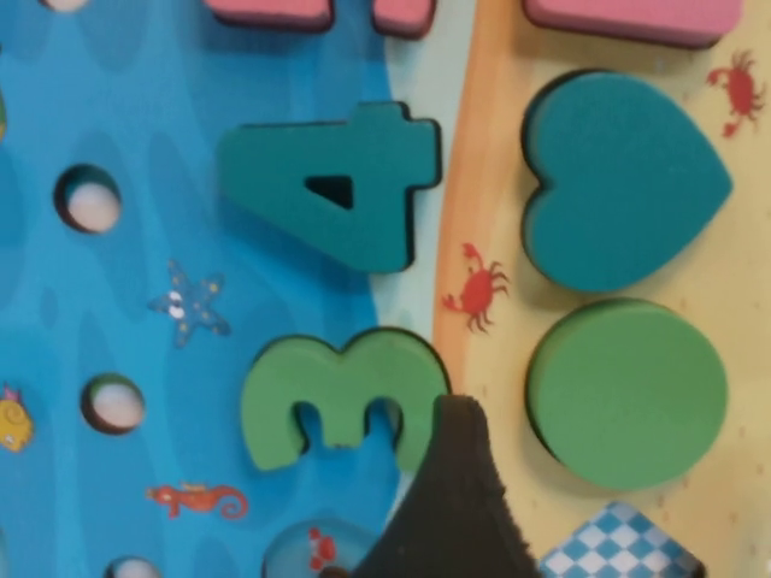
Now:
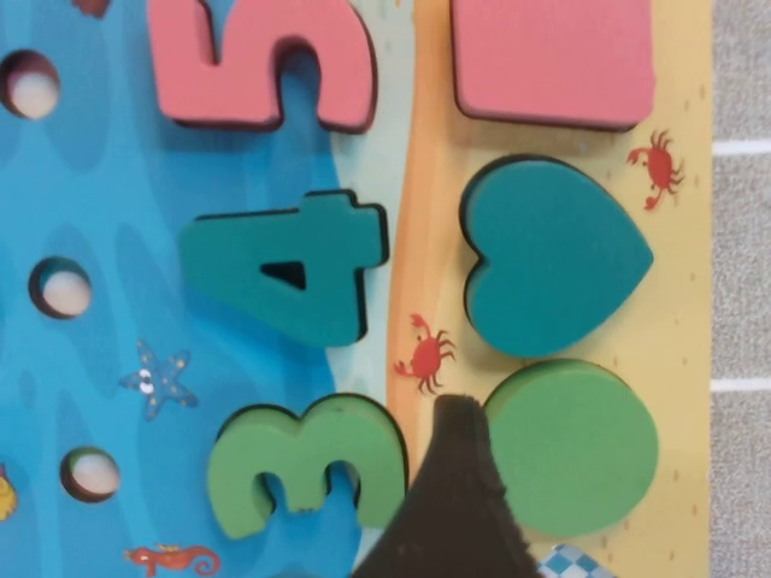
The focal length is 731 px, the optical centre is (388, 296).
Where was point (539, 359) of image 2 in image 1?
[600, 297]
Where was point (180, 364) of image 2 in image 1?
[213, 288]
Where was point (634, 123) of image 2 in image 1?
[717, 37]
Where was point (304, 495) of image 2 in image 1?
[340, 432]
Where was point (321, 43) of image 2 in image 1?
out of view
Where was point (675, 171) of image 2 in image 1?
[756, 96]
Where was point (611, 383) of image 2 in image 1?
[680, 323]
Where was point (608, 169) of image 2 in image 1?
[686, 90]
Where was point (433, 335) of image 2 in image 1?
[485, 267]
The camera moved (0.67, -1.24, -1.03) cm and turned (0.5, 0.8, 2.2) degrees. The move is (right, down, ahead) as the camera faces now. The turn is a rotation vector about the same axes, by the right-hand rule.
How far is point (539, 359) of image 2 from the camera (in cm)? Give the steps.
In image 1: (600, 297)
Lens distortion: small
Without the rotation = (600, 297) rotated by (-0.5, -0.8, -2.2) degrees = (589, 295)
Shift in y = 295 - 359 = -64 px
Pixels from centre = 295 - 296 = -1 px
Depth = (focal length × move down - pixels from centre × move ahead) / shift = (731 × (-1.24) - (-1) × (-1.03)) / (-64) = (-906.44 - 1.03) / (-64) = -907.47 / (-64) = 14.2 cm
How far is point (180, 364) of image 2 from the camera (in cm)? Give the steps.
In image 1: (213, 288)
Lens distortion: small
Without the rotation = (213, 288) rotated by (-0.5, -0.8, -2.2) degrees = (202, 301)
Shift in y = 301 - 364 = -63 px
Pixels from centre = 301 - 296 = 5 px
Depth = (focal length × move down - pixels from centre × move ahead) / shift = (731 × (-1.24) - 5 × (-1.03)) / (-63) = (-906.44 - (-5.15)) / (-63) = -901.29 / (-63) = 14.3 cm
